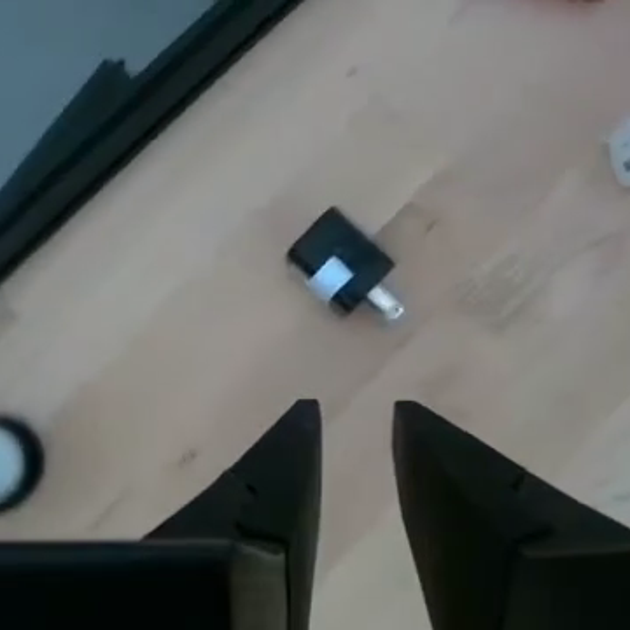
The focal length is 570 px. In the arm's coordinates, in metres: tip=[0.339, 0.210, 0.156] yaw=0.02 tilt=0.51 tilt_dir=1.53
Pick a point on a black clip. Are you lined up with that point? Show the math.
Black clip: pixel (340, 263)
Where the gripper would land: (314, 418)
Gap right in the picture ~ 0.009 m
Gap up in the picture ~ 0.065 m
Picture right, in the arm's axes = (cos(yaw), sin(yaw)) = (cos(0.02), sin(0.02)) = (1.000, 0.020)
Picture up, in the arm's axes = (-sin(yaw), cos(yaw)) = (-0.020, 1.000)
Move = gap right * picture right + gap up * picture up = 0.009 * (1.000, 0.020) + 0.065 * (-0.020, 1.000) = (0.008, 0.065) m
Target = tip + move = (0.339, 0.210) + (0.008, 0.065) = (0.347, 0.275) m
Distance to move = sqrt(0.008**2 + 0.065**2) = 0.065 m
Lined up (within 0.02 m)? 0.065 >= 0.02, so no
